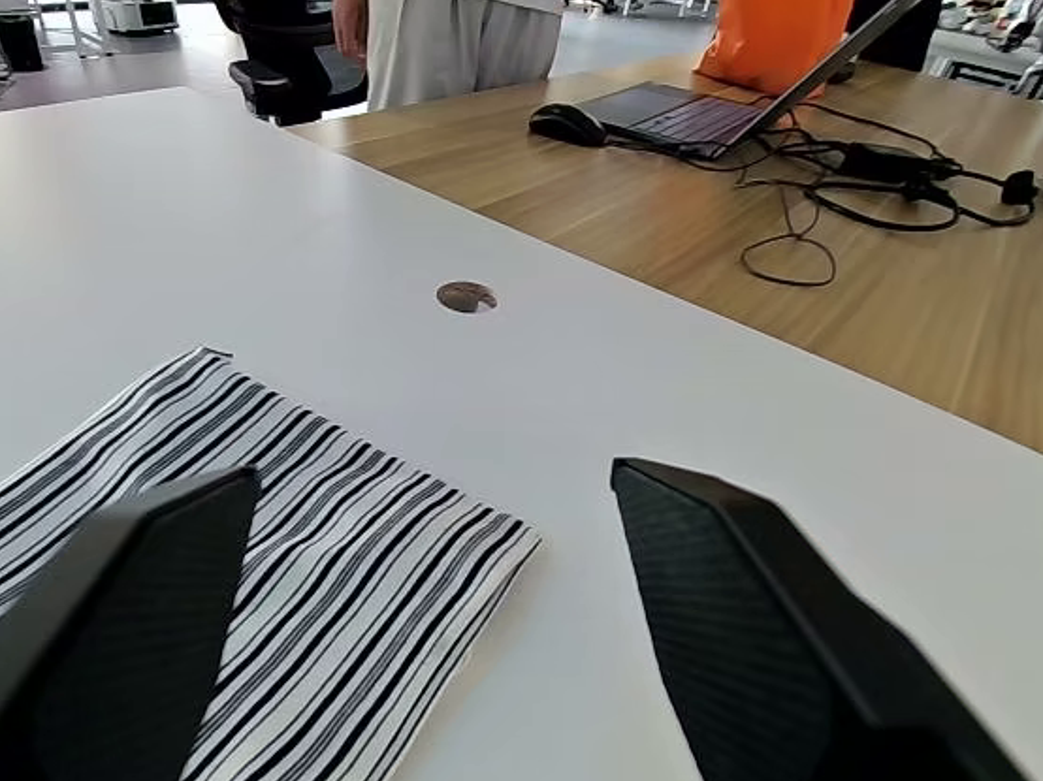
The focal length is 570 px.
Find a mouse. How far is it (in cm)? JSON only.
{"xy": [569, 121], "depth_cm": 69.4}
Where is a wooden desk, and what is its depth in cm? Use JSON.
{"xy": [917, 315], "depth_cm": 43.9}
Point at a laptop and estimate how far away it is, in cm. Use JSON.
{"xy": [691, 104], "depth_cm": 82.6}
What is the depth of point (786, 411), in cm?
34.0
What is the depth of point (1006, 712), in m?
0.221
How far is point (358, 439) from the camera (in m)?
0.301
